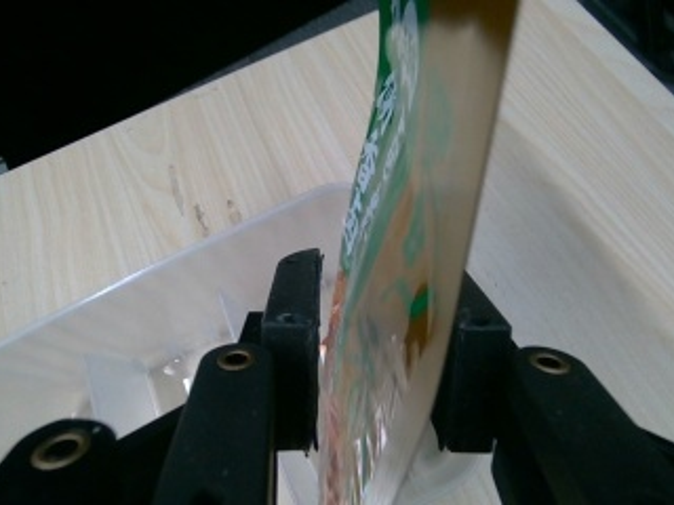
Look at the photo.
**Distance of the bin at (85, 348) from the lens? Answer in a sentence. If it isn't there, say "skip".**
It's about 242 mm away.

